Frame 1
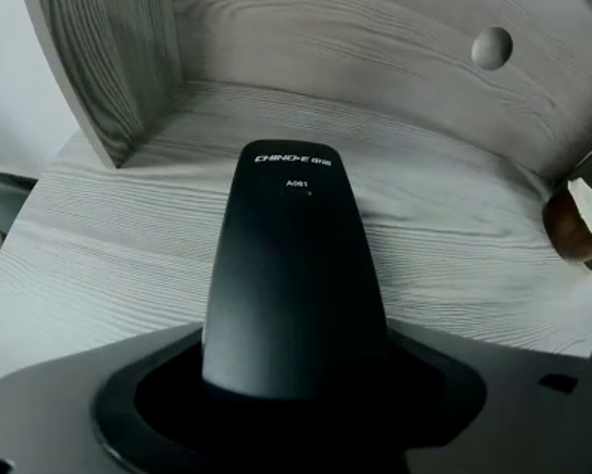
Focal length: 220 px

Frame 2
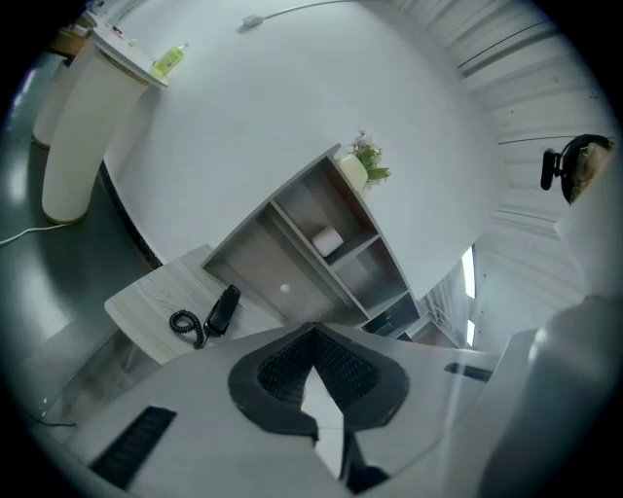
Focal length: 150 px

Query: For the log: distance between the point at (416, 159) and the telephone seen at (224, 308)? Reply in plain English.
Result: I get 97.0cm.
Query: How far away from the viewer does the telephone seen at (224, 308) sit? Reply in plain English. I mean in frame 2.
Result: Its depth is about 34.9cm.
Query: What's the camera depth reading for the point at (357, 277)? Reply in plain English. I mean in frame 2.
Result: It's 65.6cm away.
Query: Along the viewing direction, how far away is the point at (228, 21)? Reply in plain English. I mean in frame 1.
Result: Maybe 13.5cm.
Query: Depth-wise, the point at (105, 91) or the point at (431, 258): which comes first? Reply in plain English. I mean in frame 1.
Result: The point at (105, 91) is nearer.
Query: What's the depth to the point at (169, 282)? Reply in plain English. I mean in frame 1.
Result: Its depth is about 11.3cm.
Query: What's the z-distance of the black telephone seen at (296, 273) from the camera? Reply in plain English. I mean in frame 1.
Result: The depth is 9.1cm.
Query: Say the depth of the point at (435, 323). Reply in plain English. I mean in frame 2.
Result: 338.0cm, roughly.
